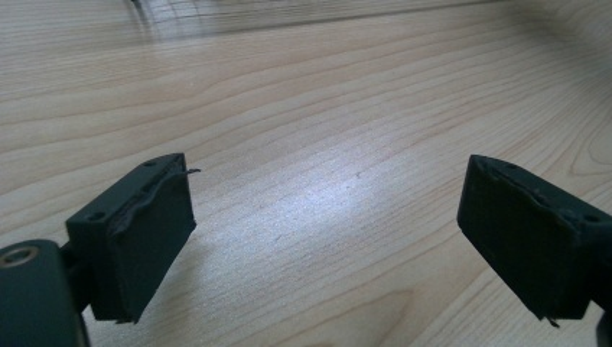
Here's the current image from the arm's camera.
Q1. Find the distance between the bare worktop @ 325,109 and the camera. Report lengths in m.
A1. Around 0.167 m.

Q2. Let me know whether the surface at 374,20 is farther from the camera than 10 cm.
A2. Yes.

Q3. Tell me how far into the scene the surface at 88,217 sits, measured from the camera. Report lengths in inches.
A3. Around 2.5 in.

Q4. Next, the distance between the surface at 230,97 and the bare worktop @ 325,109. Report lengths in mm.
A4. Around 49 mm.

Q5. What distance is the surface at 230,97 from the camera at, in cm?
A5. Around 15.6 cm.

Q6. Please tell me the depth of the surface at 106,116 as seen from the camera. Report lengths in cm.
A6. Around 13.4 cm.

